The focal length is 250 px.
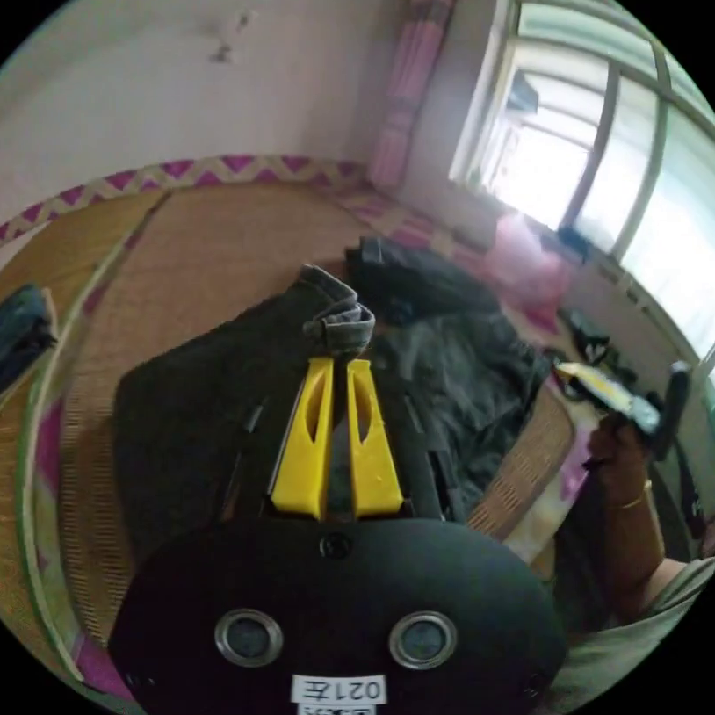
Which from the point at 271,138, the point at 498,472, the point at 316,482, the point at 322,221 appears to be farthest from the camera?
the point at 271,138

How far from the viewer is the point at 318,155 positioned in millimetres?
1388

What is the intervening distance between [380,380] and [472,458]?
272 mm

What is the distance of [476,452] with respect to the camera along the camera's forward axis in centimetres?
30.6

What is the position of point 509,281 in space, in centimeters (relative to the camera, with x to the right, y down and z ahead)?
(54.0, -26.6, 77.1)

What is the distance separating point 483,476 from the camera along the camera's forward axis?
287 mm

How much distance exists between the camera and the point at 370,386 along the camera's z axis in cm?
10.3

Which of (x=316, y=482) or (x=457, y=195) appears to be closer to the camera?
(x=316, y=482)

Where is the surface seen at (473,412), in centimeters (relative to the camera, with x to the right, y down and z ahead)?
(17.5, 8.3, 35.0)

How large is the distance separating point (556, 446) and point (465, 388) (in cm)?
21.8

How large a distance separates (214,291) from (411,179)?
5.044ft

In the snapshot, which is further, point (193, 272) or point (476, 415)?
point (193, 272)

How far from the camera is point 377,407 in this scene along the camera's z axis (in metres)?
0.092

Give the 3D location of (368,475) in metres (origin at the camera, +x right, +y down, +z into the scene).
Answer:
(0.004, 0.035, 0.069)

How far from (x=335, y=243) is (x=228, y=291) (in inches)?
16.07

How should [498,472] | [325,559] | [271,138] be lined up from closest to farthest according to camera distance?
[325,559] → [498,472] → [271,138]

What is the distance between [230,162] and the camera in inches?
45.79

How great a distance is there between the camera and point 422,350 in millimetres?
434

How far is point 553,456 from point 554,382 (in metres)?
0.222

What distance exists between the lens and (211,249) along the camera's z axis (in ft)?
1.899

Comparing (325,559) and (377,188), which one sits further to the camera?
(377,188)

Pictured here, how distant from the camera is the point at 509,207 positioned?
39.41 inches

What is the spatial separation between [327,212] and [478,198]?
83.4 centimetres
